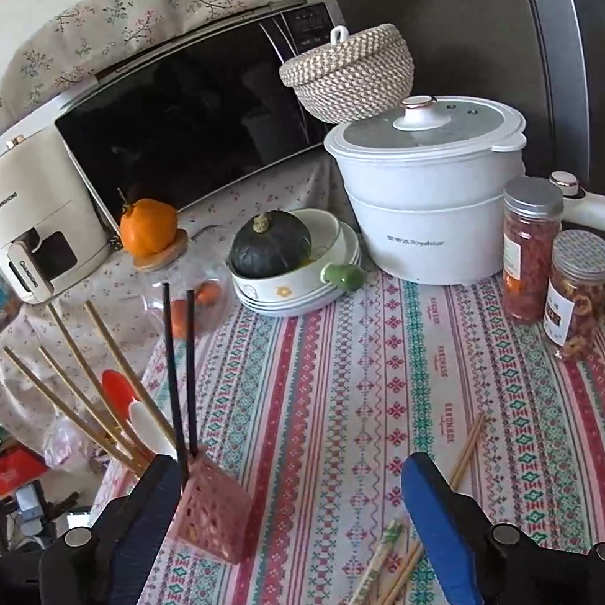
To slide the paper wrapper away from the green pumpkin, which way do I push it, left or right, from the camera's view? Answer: right
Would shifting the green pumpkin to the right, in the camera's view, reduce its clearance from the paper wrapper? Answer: yes
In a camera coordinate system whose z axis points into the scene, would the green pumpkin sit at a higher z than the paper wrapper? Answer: yes
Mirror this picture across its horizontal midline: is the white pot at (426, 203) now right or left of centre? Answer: right
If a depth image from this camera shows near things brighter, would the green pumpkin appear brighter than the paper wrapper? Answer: no
